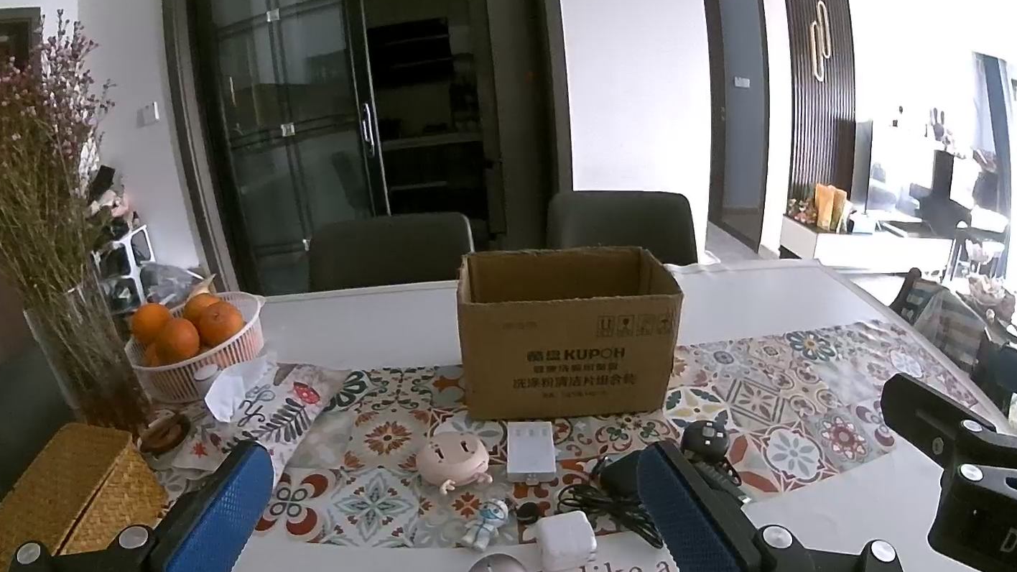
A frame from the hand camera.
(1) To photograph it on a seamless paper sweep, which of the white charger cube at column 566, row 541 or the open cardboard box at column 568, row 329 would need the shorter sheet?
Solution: the white charger cube
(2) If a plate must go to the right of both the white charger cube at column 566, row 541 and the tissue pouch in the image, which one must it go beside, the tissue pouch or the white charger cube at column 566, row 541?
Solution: the white charger cube
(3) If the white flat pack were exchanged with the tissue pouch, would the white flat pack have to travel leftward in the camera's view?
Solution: yes
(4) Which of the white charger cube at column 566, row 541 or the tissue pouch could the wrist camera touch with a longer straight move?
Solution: the tissue pouch
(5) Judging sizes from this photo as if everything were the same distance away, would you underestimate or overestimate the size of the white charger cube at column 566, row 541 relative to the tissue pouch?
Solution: overestimate
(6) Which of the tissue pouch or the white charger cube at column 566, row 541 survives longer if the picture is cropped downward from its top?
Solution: the white charger cube
